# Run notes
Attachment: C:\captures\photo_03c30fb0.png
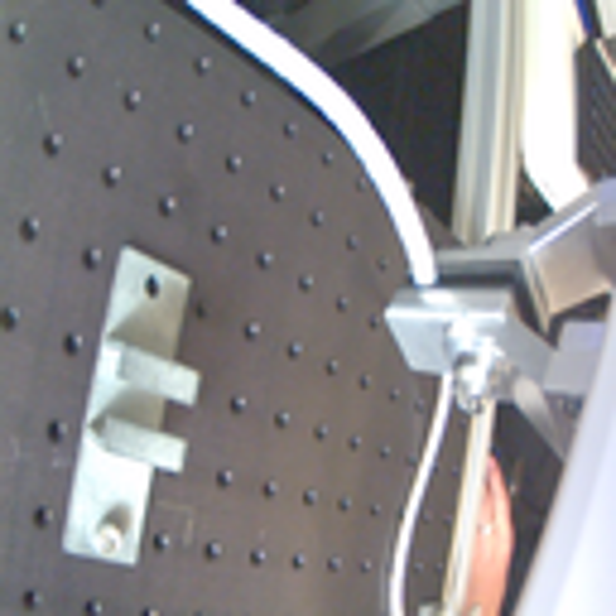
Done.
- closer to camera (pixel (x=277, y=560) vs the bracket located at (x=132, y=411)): The bracket located at (x=132, y=411)
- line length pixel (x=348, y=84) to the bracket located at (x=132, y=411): 75.7 cm
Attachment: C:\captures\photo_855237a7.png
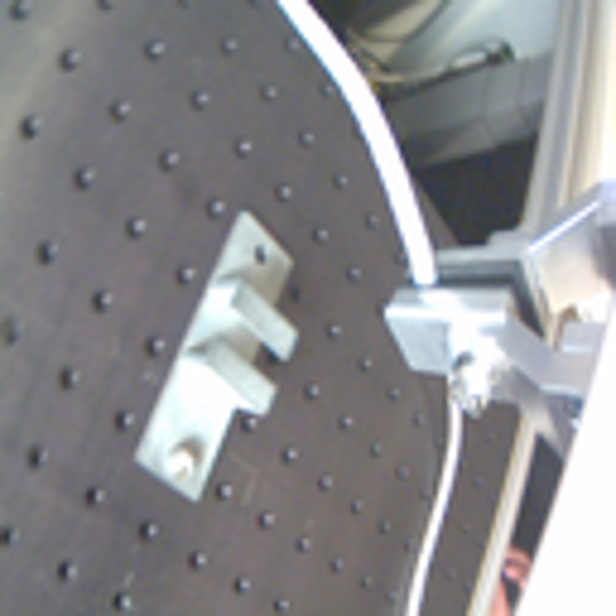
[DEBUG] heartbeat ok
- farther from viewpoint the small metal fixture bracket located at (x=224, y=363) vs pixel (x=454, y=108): Pixel (x=454, y=108)
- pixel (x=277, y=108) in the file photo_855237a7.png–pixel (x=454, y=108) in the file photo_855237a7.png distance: 64.0 cm
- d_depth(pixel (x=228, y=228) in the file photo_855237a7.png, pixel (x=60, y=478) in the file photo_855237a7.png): 4.3 cm
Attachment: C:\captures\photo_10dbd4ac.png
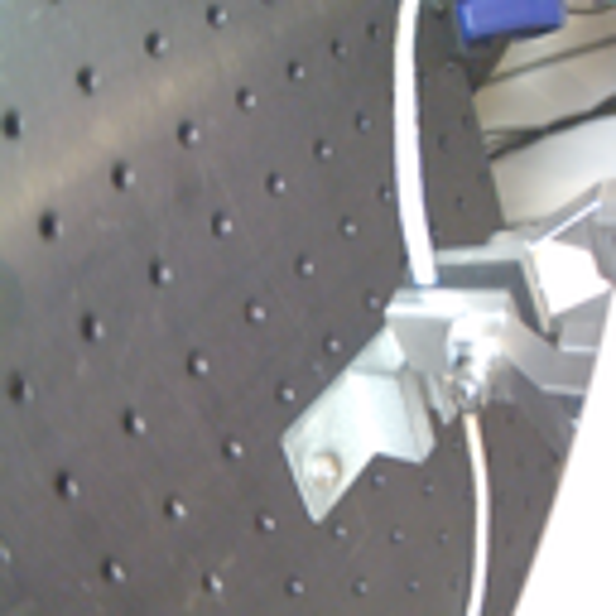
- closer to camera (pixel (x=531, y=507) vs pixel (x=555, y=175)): Pixel (x=531, y=507)
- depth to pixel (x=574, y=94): 87.1 cm
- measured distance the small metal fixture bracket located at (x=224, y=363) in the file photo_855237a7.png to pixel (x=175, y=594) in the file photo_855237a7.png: 8.0 cm
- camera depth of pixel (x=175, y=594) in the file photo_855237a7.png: 19.2 cm
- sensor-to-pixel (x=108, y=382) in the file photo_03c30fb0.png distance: 17.6 cm
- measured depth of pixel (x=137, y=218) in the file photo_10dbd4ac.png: 14.5 cm
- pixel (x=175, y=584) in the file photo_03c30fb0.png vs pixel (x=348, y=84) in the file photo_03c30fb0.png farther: Pixel (x=348, y=84) in the file photo_03c30fb0.png
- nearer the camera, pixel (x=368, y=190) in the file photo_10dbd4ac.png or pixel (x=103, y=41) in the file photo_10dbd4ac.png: Pixel (x=103, y=41) in the file photo_10dbd4ac.png
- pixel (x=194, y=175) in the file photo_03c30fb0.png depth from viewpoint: 20.3 cm
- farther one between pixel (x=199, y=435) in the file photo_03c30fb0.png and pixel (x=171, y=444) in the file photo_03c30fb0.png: Pixel (x=199, y=435) in the file photo_03c30fb0.png
